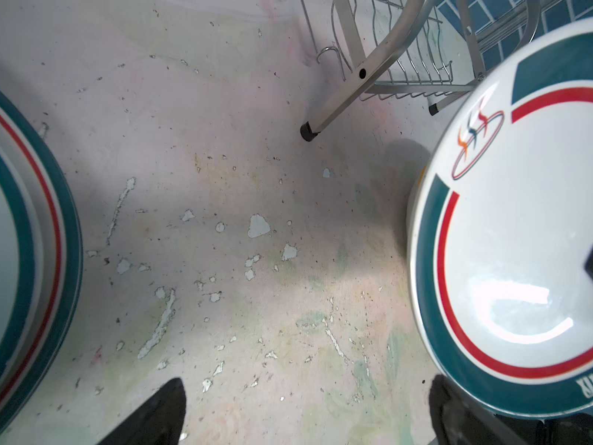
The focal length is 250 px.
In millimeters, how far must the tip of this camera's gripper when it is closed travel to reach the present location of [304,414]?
141

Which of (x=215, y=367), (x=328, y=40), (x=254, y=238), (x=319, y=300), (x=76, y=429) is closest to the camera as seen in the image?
(x=76, y=429)

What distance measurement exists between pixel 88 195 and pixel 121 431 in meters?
0.129

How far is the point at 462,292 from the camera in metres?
0.131

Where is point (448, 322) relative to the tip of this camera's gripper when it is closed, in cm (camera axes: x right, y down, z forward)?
(7.8, -0.5, 3.7)

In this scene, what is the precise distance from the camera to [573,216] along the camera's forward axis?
0.438 ft

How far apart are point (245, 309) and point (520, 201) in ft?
0.604

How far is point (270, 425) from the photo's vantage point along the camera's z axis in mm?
180

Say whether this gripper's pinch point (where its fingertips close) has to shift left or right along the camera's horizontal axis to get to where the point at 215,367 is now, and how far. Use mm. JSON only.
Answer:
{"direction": "left", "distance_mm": 59}

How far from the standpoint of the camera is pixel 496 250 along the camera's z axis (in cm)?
13.3

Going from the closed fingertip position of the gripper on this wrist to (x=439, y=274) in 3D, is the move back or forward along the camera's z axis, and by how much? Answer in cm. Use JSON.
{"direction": "forward", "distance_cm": 3.3}

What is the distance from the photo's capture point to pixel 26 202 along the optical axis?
4.30 inches

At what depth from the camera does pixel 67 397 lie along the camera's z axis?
126 mm

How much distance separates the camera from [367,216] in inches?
11.28

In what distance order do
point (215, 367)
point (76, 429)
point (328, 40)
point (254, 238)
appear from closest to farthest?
point (76, 429), point (215, 367), point (254, 238), point (328, 40)

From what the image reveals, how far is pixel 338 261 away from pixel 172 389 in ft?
0.617

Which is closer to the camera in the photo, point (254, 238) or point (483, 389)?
point (483, 389)

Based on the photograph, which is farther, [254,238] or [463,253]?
[254,238]

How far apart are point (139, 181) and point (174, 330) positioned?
91 mm

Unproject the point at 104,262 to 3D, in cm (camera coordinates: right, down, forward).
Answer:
(-10.9, 2.1, 14.6)

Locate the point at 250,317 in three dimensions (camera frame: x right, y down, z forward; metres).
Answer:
(-0.035, 0.068, 0.187)

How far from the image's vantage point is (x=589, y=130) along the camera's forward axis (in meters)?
0.126

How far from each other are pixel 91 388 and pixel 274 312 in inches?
4.46

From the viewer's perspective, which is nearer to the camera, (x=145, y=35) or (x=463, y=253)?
(x=463, y=253)

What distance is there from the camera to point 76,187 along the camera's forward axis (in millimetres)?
145

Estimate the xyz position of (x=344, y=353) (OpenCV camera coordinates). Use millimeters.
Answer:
(47, 119, 232)

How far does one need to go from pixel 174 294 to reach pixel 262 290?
0.207ft
